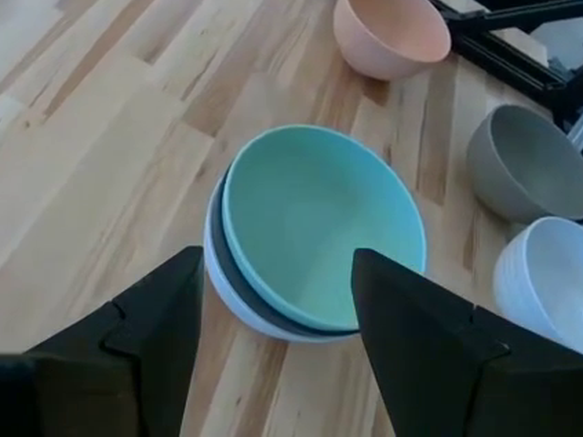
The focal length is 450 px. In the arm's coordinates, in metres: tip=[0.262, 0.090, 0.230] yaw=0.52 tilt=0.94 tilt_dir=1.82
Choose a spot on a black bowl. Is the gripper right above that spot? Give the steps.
Black bowl: at (240, 287)
Going straight down, the gripper lands at: (137, 395)
Error right in the picture ≈ 0.044 m
Error up in the picture ≈ 0.055 m
Picture right, in the arm's axes = (cos(yaw), sin(yaw)) = (cos(0.52), sin(0.52)) = (0.868, 0.497)
Picture up, in the arm's axes = (-sin(yaw), cos(yaw)) = (-0.497, 0.868)
Move = error right × picture right + error up × picture up = 0.044 × (0.868, 0.497) + 0.055 × (-0.497, 0.868) = (0.011, 0.070) m
Target = tip + move = (0.262, 0.090) + (0.011, 0.070) = (0.273, 0.160) m
Length of the move = √(0.011² + 0.070²) = 0.071 m
Lined up (within 0.02 m)? 0.071 ≥ 0.02, so no
